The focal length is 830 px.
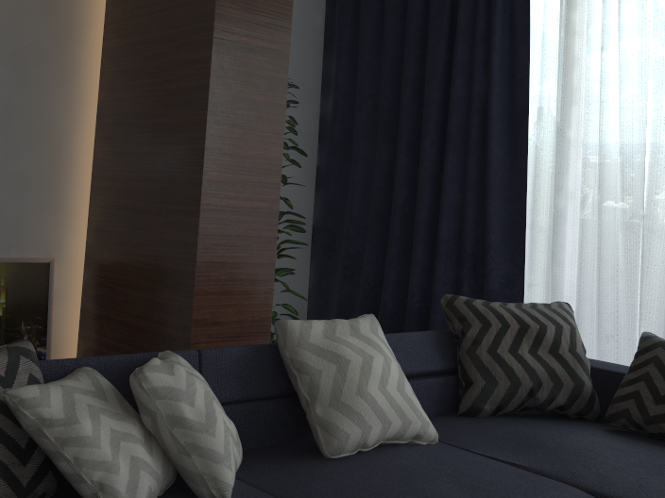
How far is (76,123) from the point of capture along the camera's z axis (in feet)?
14.6

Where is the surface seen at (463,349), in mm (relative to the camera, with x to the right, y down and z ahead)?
(508, 386, 3354)

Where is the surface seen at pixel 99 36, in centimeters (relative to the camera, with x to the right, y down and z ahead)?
(-129, -118, 448)

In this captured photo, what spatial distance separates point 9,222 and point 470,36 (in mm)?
2694

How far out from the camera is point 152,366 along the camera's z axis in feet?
7.01

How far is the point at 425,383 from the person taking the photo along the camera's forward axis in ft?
10.6

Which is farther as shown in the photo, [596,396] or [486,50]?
[486,50]

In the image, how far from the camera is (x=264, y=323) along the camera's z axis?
3.97 m

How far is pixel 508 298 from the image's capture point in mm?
4470

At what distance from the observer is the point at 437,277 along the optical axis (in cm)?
472

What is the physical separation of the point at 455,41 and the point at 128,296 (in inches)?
89.2

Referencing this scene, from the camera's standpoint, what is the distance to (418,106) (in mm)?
4932

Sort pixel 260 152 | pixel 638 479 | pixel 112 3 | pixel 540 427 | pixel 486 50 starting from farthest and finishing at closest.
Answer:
1. pixel 486 50
2. pixel 112 3
3. pixel 260 152
4. pixel 540 427
5. pixel 638 479

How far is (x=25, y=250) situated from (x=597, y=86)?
305 cm

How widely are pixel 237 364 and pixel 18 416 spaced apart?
34.0 inches

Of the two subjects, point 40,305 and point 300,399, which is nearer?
point 300,399

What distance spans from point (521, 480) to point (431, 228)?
7.91 ft

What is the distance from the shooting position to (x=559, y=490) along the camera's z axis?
2.52 m

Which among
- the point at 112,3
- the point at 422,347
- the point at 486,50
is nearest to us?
the point at 422,347

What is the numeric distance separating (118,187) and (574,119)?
92.5 inches

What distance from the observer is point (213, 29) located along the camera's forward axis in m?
3.62

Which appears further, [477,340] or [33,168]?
[33,168]

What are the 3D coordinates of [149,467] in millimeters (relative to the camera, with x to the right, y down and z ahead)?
(-435, 516, 2034)
